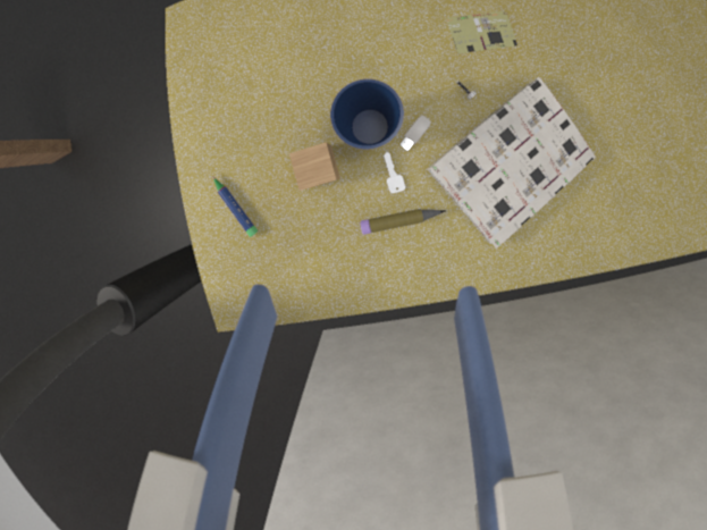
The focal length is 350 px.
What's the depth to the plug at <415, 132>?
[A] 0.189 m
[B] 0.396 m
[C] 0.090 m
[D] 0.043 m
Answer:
[B] 0.396 m
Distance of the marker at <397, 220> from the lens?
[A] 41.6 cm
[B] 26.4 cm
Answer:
[A] 41.6 cm
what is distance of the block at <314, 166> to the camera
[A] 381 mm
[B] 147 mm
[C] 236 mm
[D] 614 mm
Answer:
[A] 381 mm
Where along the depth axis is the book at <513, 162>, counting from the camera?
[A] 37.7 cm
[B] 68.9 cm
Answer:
[A] 37.7 cm
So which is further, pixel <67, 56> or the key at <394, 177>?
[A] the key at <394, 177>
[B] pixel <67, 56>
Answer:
[B] pixel <67, 56>
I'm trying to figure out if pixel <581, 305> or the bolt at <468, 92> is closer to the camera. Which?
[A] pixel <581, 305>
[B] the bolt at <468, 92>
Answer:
[B] the bolt at <468, 92>
